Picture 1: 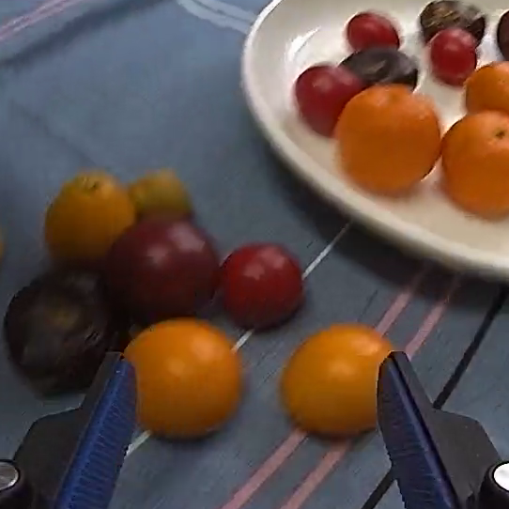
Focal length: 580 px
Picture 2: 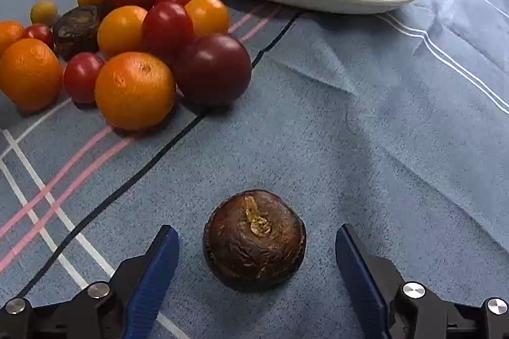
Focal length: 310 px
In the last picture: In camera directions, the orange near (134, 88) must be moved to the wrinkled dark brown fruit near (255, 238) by 59 millimetres right, 63 millimetres down and 23 millimetres back.
